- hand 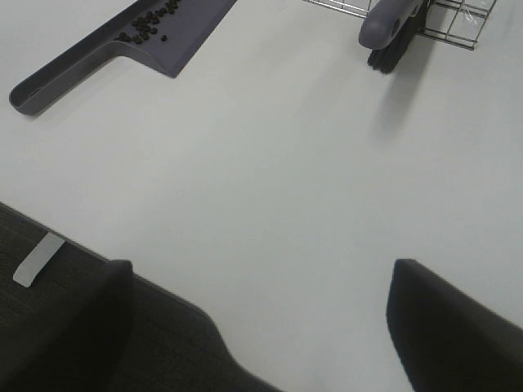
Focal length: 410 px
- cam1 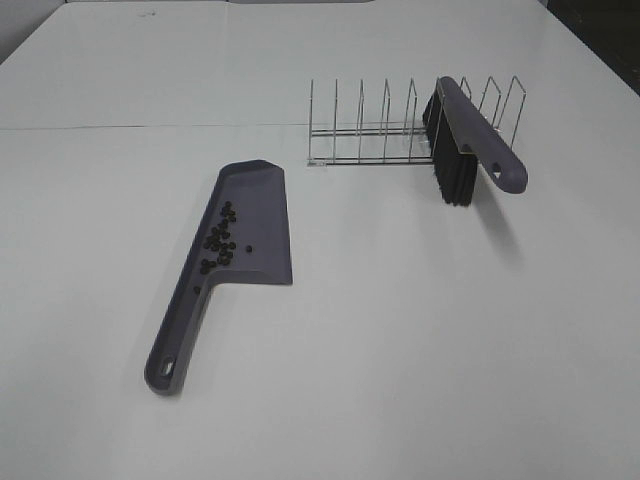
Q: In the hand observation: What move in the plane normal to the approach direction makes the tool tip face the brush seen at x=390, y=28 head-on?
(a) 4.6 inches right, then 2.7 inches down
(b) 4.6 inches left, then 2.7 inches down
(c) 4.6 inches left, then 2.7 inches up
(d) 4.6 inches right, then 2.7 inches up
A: d
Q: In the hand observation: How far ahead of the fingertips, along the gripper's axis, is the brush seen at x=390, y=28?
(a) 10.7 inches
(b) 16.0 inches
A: a
